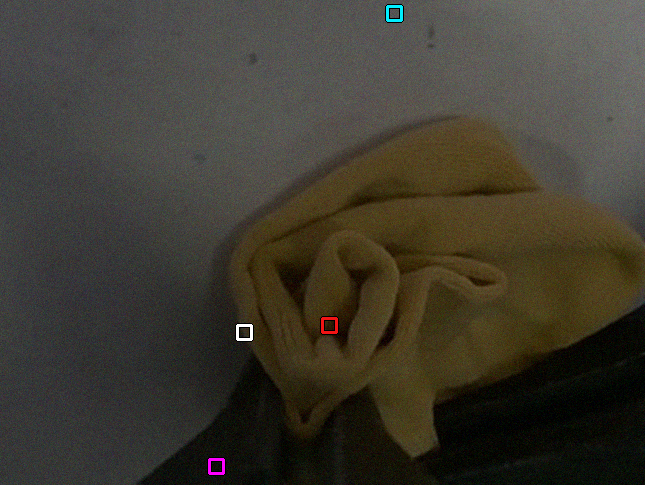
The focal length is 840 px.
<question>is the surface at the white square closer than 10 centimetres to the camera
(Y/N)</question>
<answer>N</answer>
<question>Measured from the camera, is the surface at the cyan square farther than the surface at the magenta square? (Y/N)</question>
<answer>Y</answer>
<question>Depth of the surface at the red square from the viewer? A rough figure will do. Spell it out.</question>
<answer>fourteen centimetres</answer>
